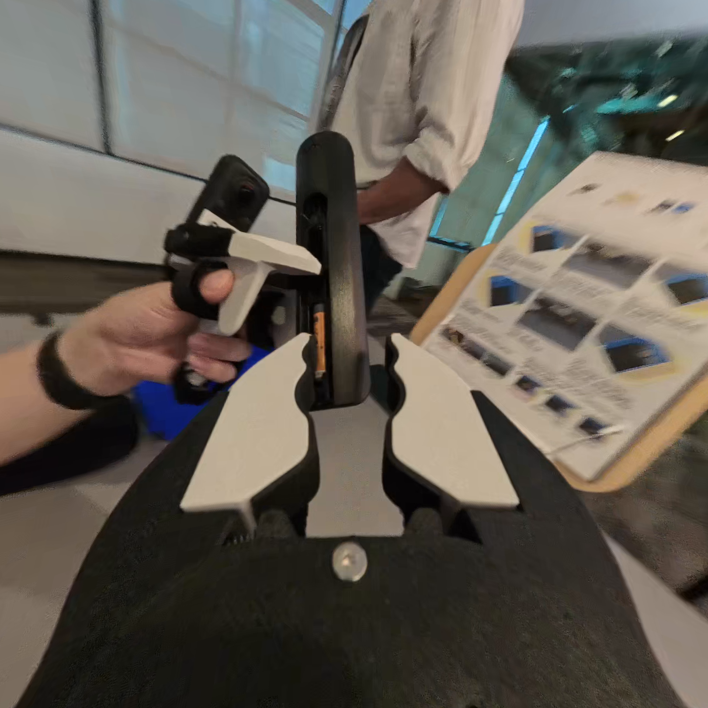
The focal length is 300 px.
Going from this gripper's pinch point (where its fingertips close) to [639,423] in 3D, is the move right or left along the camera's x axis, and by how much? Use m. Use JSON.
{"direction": "right", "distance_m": 0.322}

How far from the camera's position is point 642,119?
3.584m

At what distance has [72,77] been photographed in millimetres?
1783

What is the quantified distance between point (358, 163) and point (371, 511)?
2.476 ft

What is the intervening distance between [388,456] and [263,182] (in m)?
0.264

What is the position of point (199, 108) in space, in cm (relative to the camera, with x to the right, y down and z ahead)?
(-114.2, -181.5, 219.3)

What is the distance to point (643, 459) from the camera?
32.6 centimetres

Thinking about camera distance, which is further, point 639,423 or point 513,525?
point 639,423

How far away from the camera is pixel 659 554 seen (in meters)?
1.458

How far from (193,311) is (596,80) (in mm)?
4722

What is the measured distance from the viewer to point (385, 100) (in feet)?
2.091

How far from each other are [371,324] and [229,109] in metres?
2.064

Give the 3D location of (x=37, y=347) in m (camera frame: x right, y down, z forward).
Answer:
(-0.250, -0.005, 0.235)

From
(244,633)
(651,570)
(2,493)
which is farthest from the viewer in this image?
(651,570)

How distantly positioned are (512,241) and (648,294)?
18.6 centimetres

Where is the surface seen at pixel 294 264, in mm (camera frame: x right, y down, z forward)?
(-31, -47, 155)

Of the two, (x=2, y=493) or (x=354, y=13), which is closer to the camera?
(x=2, y=493)

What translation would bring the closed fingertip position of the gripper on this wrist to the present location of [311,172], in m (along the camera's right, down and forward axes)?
(-0.024, -0.101, 0.030)

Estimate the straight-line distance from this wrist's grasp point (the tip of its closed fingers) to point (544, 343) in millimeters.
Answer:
372

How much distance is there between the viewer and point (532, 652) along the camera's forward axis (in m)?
0.041

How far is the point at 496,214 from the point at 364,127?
520.6 cm

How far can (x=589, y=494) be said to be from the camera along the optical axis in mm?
1700

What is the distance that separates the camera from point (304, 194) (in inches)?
6.91

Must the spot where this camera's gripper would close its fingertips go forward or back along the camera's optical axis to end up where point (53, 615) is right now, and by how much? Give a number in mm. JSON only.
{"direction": "forward", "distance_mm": 90}

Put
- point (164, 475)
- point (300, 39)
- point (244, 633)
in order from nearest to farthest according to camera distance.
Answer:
point (244, 633)
point (164, 475)
point (300, 39)

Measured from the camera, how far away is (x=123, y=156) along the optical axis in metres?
2.090

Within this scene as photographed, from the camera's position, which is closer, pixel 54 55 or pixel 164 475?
pixel 164 475
